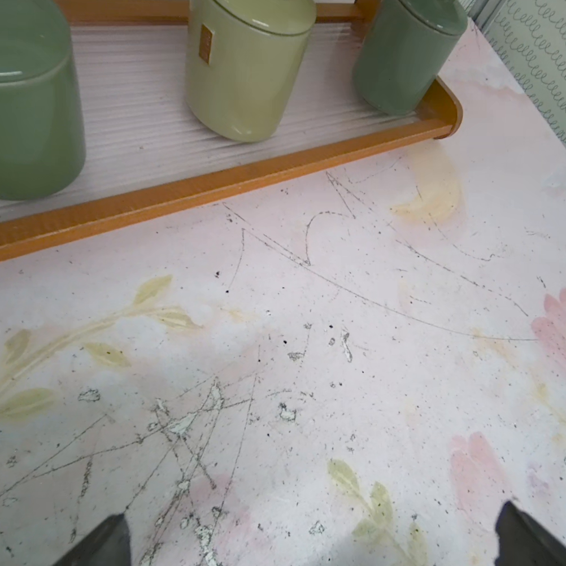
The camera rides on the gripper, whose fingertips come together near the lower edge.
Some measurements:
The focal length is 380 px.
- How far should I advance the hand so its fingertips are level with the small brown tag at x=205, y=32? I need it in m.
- Still 0.227 m.
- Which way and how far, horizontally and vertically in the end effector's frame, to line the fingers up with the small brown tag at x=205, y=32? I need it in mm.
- Shift 69 mm left and 132 mm up.
